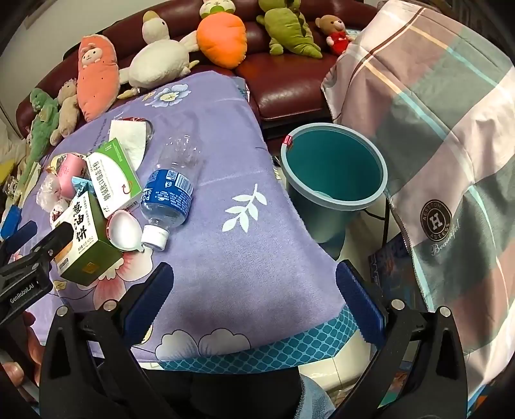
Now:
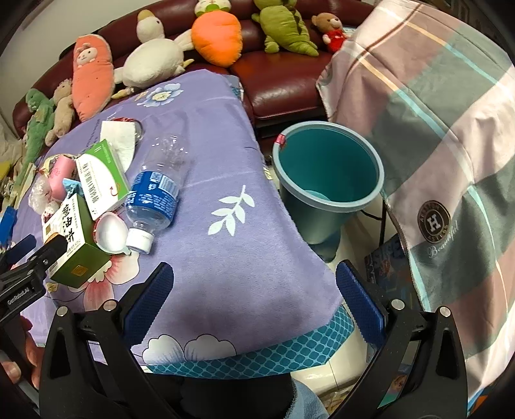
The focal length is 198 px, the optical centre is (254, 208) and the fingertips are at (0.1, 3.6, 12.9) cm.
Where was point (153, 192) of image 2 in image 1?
[170, 190]
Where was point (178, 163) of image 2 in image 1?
[192, 162]
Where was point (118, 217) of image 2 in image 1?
[130, 215]
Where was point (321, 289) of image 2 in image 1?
[331, 284]
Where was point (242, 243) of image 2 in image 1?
[256, 239]
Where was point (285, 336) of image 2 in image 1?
[298, 329]
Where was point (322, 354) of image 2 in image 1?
[332, 347]
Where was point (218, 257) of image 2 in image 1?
[232, 253]
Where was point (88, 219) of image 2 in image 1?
[100, 216]
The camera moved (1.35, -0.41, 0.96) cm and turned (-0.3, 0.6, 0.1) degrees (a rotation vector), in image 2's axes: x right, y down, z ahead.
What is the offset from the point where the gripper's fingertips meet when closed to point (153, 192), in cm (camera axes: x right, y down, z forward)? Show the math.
Same point in image 1: (170, 190)
Lens distortion: too large to triangulate
Estimated depth ≈ 19.7 cm
Right of the camera ≈ -11.0 cm
Down from the camera ≈ -1.7 cm
From the fingertips = (right, down, depth) - fingertips = (-11.0, -1.7, 19.7) - (0.1, 3.6, 12.9) = (-11.1, -5.3, 6.8) cm
Between the fingers? no
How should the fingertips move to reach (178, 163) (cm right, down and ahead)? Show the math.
Same point in image 1: (192, 162)
Lens distortion: too large to triangulate
Estimated depth ≈ 24.8 cm
Right of the camera ≈ -10.2 cm
Down from the camera ≈ -5.9 cm
From the fingertips = (right, down, depth) - fingertips = (-10.2, -5.9, 24.8) - (0.1, 3.6, 12.9) = (-10.3, -9.5, 11.9) cm
Between the fingers? no
